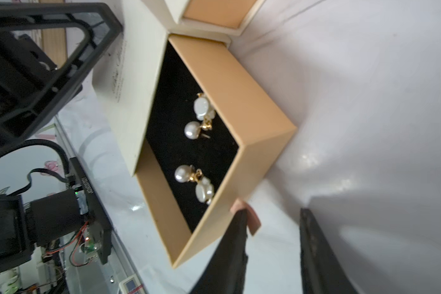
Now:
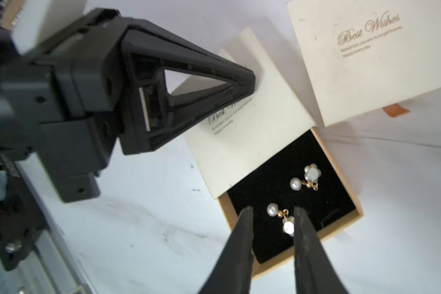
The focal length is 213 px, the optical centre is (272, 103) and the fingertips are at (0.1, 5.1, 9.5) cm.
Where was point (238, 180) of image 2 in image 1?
[140, 148]
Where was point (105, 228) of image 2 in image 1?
[131, 223]
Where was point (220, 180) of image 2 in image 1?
[130, 153]
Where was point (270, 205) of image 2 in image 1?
[178, 168]
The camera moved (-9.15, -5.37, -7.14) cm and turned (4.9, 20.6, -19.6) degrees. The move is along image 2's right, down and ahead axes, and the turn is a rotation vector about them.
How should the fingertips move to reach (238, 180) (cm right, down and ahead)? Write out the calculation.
Match in image 1: (140, 148)
Lens distortion: small
With the camera's turn undone = (140, 148) rotated by (-4.9, -20.6, 19.6) degrees = (-24, 105)
Disparity in x = -24 - 238 = -262 px
Pixels from centre = -24 - 272 = -296 px
Depth = (focal length * move right - pixels from centre * move ahead) / disparity = (213 * (-9.15) - (-296) * (-7.14)) / (-262) = (-1948.95 - 2113.44) / (-262) = -4062.39 / (-262) = 15.5 cm
Right of the camera ~ -2.5 cm
Down from the camera ~ 5.2 cm
Offset = (right, down, depth) - fingertips = (-2.5, 5.2, 15.5) - (0.1, 5.1, 9.5) = (-2.6, 0.1, 6.0) cm
If I closed now, would that point be between the fingertips? no
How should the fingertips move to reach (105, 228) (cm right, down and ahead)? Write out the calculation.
Match in image 1: (131, 223)
Lens distortion: small
With the camera's turn undone = (131, 223) rotated by (-4.9, -20.6, 19.6) degrees = (-103, 212)
Disparity in x = -103 - 105 = -208 px
Pixels from centre = -103 - 272 = -375 px
Depth = (focal length * move right - pixels from centre * move ahead) / disparity = (213 * (-9.15) - (-375) * (-7.14)) / (-208) = (-1948.95 - 2677.5) / (-208) = -4626.45 / (-208) = 22.2 cm
Right of the camera ~ -17.4 cm
Down from the camera ~ 12.2 cm
Offset = (right, down, depth) - fingertips = (-17.4, 12.2, 22.2) - (0.1, 5.1, 9.5) = (-17.5, 7.1, 12.7) cm
If I closed now, would that point be between the fingertips? no
